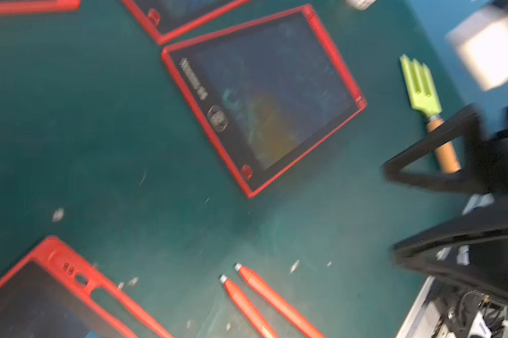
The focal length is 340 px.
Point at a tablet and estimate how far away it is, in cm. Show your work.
Pixel: (262, 77)
Opposite edges: (233, 27), (308, 152)
Apparent size = √((308 - 233)² + (152 - 27)²) = 146 px
Actual size ≈ 14.1 cm
Depth = focal length · actual size / apparent size = 340 · 14.1 / 146 = 32.8 cm
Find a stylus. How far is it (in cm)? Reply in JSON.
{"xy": [249, 276], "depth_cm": 28.0}
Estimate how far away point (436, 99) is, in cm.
55.7
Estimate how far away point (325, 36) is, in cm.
43.3
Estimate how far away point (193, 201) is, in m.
0.272
